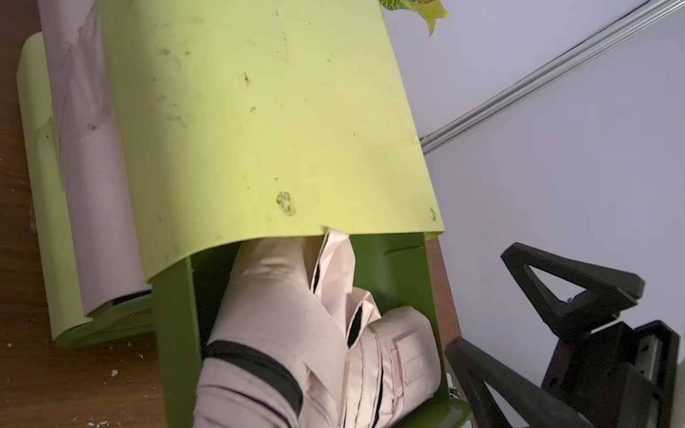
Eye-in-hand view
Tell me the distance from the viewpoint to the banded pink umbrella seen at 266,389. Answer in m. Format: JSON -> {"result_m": 0.103}
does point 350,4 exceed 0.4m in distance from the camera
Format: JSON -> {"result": false}
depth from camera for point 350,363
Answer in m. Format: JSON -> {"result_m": 0.179}
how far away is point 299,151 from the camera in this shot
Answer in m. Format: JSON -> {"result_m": 0.150}
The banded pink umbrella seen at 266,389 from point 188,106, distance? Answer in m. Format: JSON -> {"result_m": 0.091}
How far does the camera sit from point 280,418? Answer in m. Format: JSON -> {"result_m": 0.102}
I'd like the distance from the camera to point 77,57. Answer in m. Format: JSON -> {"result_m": 0.177}
